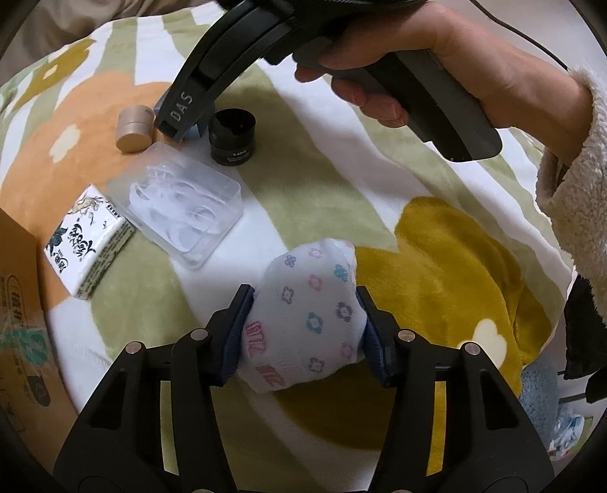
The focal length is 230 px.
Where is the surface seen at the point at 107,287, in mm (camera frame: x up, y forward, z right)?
(-35, 104, -122)

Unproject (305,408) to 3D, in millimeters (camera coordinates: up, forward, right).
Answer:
(-84, 88, 1)

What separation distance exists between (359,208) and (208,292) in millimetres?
116

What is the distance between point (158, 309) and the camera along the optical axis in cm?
10.8

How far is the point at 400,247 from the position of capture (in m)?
0.152

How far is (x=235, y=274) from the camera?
0.422ft

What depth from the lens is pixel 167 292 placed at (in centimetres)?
11.3

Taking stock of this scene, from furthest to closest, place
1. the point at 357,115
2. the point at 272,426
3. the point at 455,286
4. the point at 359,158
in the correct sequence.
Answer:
the point at 357,115, the point at 359,158, the point at 455,286, the point at 272,426

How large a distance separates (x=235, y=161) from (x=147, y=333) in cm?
13.1

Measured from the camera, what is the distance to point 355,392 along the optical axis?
91 millimetres

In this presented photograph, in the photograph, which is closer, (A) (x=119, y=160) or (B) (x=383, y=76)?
(B) (x=383, y=76)

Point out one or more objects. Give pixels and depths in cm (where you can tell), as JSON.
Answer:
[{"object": "black jar", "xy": [232, 137], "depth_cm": 14.5}, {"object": "tissue pack", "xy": [88, 242]}, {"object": "rolled white sock", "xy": [307, 314], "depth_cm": 8.7}, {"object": "beige jar", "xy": [135, 128], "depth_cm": 13.1}]

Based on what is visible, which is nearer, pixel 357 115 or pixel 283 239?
pixel 283 239

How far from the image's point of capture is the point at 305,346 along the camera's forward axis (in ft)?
0.263

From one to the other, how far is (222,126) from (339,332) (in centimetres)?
14.6

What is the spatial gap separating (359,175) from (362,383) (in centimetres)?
15.0

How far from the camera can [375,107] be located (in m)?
0.102

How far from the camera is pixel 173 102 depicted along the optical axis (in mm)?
77
